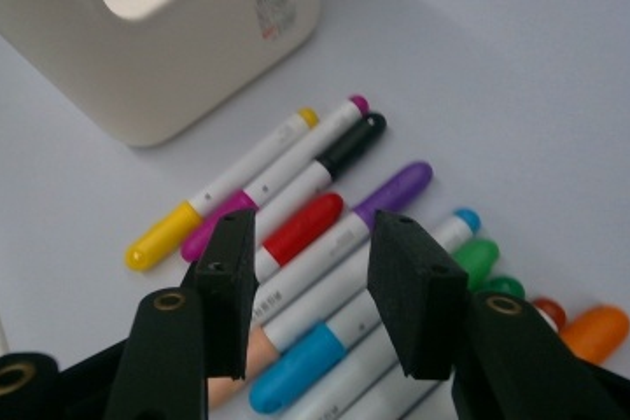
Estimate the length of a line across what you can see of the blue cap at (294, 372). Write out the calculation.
Actual span ≈ 1.6 cm
Edges: (282, 358), (307, 387)
Apparent span = sqrt((307 - 282)^2 + (387 - 358)^2) = 38 px
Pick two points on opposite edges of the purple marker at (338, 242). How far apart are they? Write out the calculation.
Actual span ≈ 1.5 cm
Edges: (329, 230), (348, 253)
Apparent span = sqrt((348 - 329)^2 + (253 - 230)^2) = 30 px
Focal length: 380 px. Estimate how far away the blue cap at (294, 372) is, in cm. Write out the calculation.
Depth = focal length * actual span / apparent span = 380 * 1.6 / 38 = 16.0 cm
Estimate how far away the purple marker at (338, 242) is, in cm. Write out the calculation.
Depth = focal length * actual span / apparent span = 380 * 1.5 / 30 = 19.0 cm
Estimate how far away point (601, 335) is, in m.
0.15
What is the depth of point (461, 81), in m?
0.23
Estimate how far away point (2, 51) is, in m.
0.32
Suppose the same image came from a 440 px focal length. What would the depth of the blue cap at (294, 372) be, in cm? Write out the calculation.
Depth = focal length * actual span / apparent span = 440 * 1.6 / 38 = 18.5 cm
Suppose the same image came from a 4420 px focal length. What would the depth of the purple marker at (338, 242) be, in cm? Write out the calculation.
Depth = focal length * actual span / apparent span = 4420 * 1.5 / 30 = 221.0 cm
